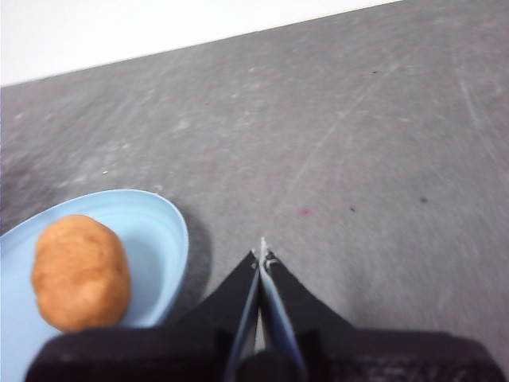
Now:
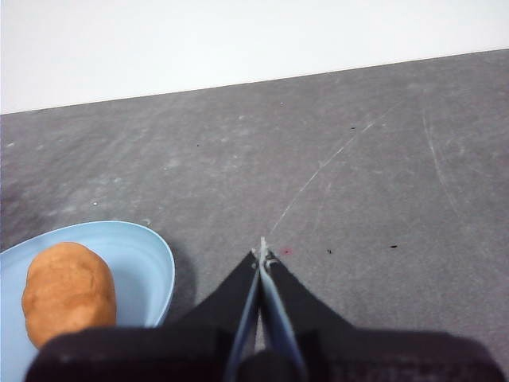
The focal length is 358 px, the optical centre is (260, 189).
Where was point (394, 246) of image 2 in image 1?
[425, 199]
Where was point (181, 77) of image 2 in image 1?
[186, 31]
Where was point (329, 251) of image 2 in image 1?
[352, 209]
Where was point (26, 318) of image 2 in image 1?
[36, 296]
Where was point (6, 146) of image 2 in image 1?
[15, 118]
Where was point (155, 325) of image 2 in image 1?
[171, 295]
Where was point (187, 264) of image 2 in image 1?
[201, 230]
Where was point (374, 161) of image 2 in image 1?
[400, 108]
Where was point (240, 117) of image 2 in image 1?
[251, 69]
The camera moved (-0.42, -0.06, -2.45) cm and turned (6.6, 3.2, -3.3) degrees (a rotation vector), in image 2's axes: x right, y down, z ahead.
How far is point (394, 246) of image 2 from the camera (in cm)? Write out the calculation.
Match in image 1: (425, 199)
Lens distortion: small
Without the rotation = (425, 199) rotated by (-6.6, -3.2, 3.3) degrees = (401, 249)
Disparity in x = 401 - 394 = 7 px, too small to triangulate
Estimated depth: about 29.9 cm
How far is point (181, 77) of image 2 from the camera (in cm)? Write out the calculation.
Match in image 1: (186, 31)
Lens distortion: small
Without the rotation = (186, 31) rotated by (-6.6, -3.2, 3.3) degrees = (176, 72)
Disparity in x = 176 - 181 = -5 px, too small to triangulate
Estimated depth: about 76.5 cm
